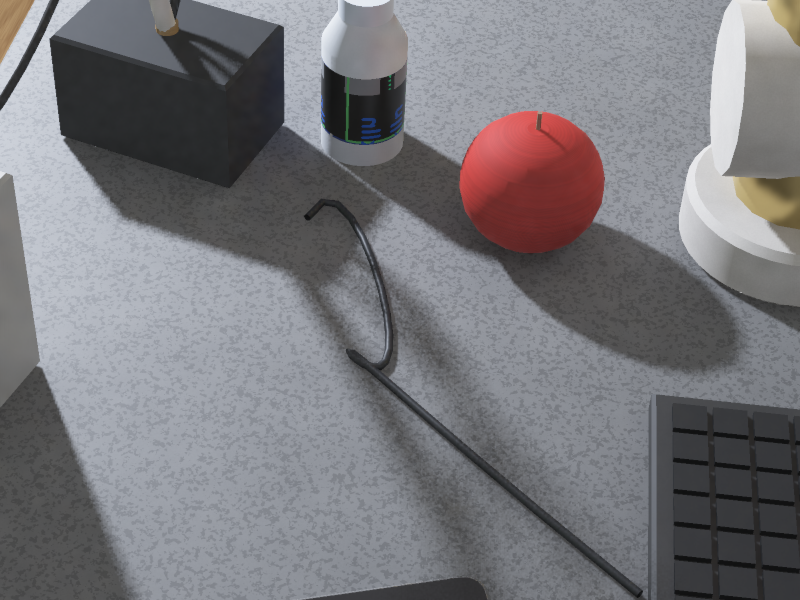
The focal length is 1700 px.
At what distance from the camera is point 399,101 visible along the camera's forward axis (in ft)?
3.071

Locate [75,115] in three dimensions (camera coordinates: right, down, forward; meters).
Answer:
(-0.181, -0.103, 0.945)

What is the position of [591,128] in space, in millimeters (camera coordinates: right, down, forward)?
(112, -100, 987)

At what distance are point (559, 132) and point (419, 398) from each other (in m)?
0.159

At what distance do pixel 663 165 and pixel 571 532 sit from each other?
28.3 cm

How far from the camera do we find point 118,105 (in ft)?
3.037

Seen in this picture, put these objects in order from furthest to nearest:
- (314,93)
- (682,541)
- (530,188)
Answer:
(314,93) > (530,188) > (682,541)

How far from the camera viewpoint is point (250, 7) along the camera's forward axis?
106.6 cm

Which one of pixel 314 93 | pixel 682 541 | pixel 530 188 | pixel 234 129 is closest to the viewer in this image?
pixel 682 541

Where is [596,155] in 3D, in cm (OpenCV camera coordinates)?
(10.2, -7.5, 87.7)

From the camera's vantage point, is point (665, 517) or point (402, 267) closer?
point (665, 517)

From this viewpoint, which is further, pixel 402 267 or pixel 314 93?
pixel 314 93

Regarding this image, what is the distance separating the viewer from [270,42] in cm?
92.2

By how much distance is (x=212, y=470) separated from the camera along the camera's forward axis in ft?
2.567

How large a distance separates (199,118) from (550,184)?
0.194 m

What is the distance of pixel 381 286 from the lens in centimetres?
87.3

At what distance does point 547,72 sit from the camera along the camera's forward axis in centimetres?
102.7

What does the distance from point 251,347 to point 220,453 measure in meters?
0.072

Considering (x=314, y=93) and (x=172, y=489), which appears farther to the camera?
(x=314, y=93)

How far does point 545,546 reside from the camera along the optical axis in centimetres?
75.7

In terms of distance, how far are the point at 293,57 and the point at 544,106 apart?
0.156 meters

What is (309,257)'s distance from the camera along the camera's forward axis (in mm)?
894

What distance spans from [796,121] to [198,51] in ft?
1.038
